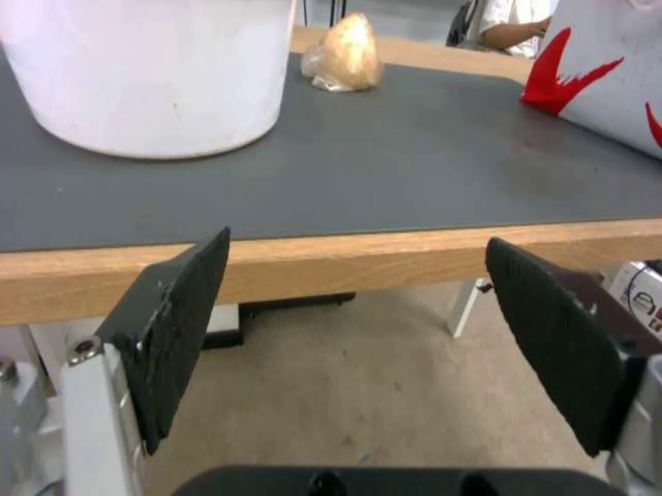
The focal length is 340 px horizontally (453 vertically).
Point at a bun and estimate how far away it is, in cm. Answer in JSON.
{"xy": [348, 52], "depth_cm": 38.4}
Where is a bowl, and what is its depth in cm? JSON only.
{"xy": [152, 76], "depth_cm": 19.5}
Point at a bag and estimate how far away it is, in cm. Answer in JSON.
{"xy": [607, 76], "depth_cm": 41.0}
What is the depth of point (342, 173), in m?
0.257
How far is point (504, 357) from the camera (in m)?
1.256
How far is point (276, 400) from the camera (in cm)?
100.8
